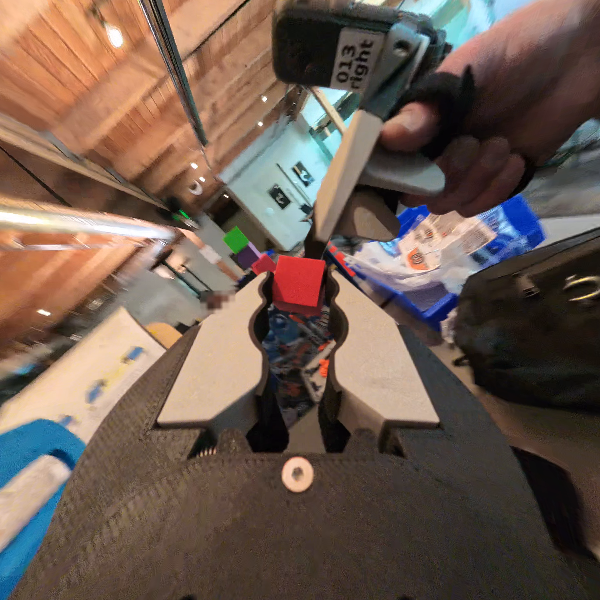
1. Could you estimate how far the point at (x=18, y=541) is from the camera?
144 mm
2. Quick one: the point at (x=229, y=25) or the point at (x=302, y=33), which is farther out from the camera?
the point at (x=229, y=25)
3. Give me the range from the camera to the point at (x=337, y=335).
103 mm
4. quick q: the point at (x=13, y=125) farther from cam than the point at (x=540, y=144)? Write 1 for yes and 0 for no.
1
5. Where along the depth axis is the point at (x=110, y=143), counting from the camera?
3395 mm
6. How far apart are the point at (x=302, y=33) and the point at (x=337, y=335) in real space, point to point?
206 mm
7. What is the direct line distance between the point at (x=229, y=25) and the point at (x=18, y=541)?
5009 mm
